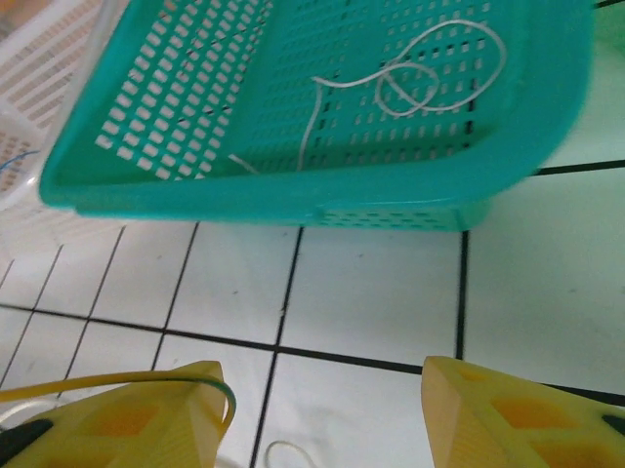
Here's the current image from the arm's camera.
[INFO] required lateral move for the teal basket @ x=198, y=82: left
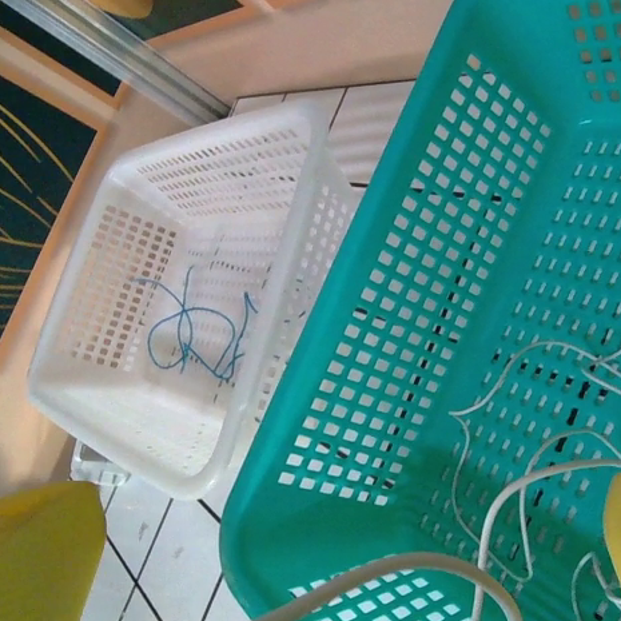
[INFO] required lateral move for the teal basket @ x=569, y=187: right
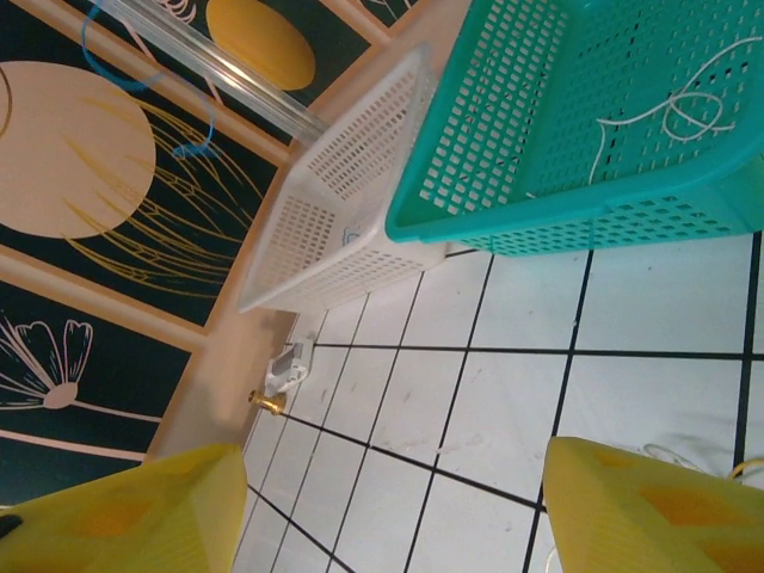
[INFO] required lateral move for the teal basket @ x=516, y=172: right
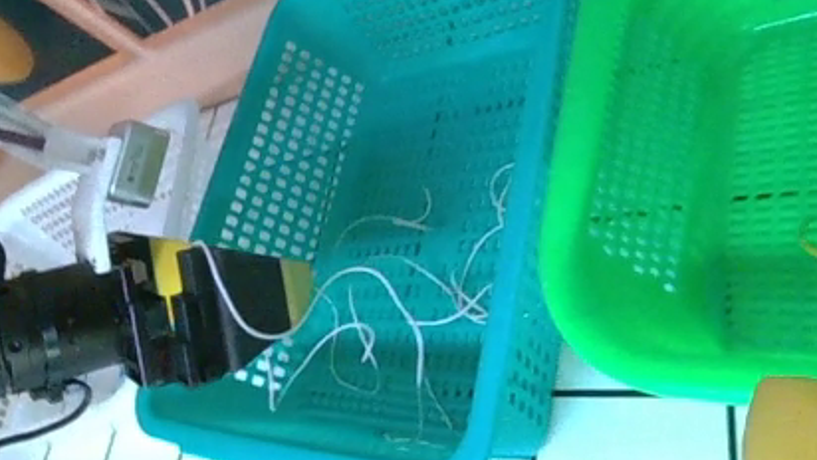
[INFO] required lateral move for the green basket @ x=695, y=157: right
